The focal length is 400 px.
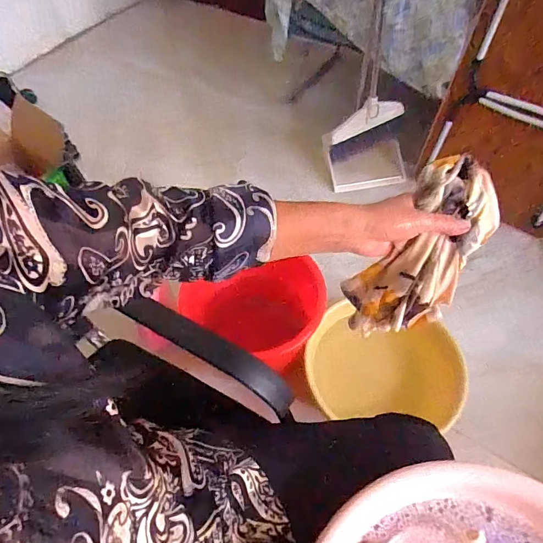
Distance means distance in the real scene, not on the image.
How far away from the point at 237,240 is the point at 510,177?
3.935 feet

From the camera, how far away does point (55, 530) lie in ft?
0.658

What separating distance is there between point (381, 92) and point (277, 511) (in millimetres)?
1380

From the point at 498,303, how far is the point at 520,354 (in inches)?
6.37

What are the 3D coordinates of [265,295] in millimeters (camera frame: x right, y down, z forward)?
(-17, 62, 1056)

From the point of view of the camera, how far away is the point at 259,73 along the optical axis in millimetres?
1690

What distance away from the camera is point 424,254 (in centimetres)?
48.9

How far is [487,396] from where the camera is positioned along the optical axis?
115.0cm

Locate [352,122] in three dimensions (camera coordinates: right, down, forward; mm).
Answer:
(274, -508, 1377)

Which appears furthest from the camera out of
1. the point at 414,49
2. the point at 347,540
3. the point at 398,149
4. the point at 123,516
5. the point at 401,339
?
the point at 398,149

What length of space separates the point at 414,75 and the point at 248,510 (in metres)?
1.376

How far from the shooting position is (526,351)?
1.211 metres

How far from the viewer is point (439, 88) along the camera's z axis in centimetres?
130.7

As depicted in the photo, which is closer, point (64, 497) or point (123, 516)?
point (64, 497)

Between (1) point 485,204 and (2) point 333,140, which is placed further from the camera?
(2) point 333,140

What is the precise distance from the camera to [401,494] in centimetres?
45.7

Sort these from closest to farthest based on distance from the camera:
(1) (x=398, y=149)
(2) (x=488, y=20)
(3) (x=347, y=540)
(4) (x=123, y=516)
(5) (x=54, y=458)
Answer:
(5) (x=54, y=458), (4) (x=123, y=516), (3) (x=347, y=540), (2) (x=488, y=20), (1) (x=398, y=149)

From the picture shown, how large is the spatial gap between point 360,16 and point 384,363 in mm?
1106

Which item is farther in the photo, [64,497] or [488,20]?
[488,20]

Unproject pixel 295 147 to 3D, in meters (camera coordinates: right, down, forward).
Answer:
(0.113, -0.572, 1.867)

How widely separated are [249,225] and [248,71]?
1520 millimetres

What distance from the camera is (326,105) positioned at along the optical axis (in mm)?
1666

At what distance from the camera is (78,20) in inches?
67.35
